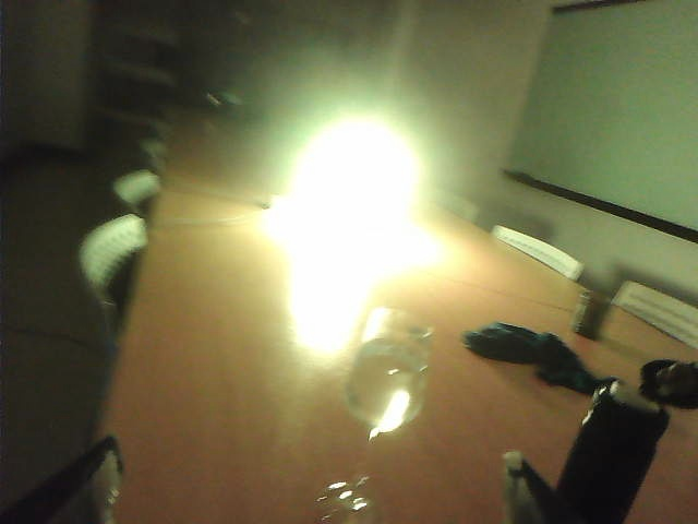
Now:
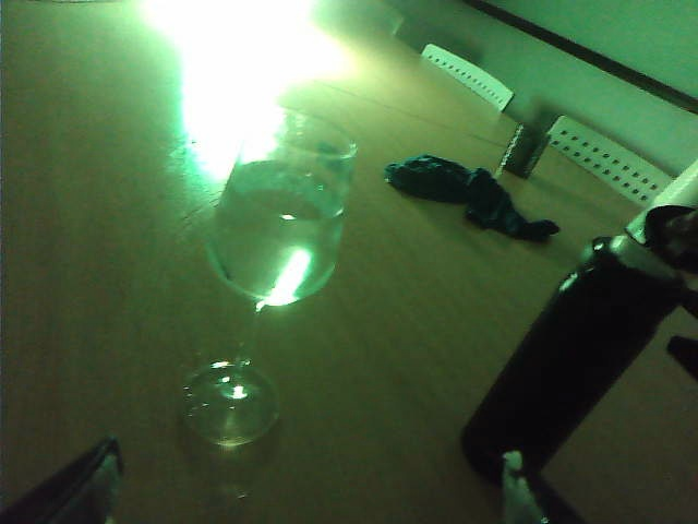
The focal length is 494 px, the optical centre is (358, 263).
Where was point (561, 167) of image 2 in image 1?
[631, 328]
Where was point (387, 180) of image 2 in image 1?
[466, 346]
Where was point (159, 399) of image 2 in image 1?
[303, 504]
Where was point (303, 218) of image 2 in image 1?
[401, 372]
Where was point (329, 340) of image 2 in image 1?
[421, 472]
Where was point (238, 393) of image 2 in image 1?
[357, 504]
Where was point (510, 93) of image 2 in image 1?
[580, 264]
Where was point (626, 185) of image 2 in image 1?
out of view
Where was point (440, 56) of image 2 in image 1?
[512, 236]
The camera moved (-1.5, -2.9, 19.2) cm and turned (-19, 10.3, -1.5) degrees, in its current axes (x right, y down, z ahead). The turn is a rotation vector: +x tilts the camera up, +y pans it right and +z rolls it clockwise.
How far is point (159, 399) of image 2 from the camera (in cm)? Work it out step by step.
Same point in image 1: (303, 504)
Lens distortion: small
Corrected for the turn = (303, 504) rotated by (19, -10.3, 1.5) degrees = (216, 326)
Shift in y = 326 - 399 = -73 px
Pixels from centre = 326 - 263 = 63 px
Depth = (focal length * move down - pixels from centre * move ahead) / shift = (494 * (-2.9) - 63 * 19.2) / (-73) = (-1432.6 - 1209.6) / (-73) = -2642.2 / (-73) = 36.2 cm
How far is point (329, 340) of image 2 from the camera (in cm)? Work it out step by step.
Same point in image 1: (421, 472)
Lens distortion: small
Corrected for the turn = (421, 472) rotated by (19, -10.3, 1.5) degrees = (327, 296)
Shift in y = 296 - 340 = -44 px
Pixels from centre = 296 - 263 = 33 px
Depth = (focal length * move down - pixels from centre * move ahead) / shift = (494 * (-2.9) - 33 * 19.2) / (-44) = (-1432.6 - 633.6) / (-44) = -2066.2 / (-44) = 47.0 cm
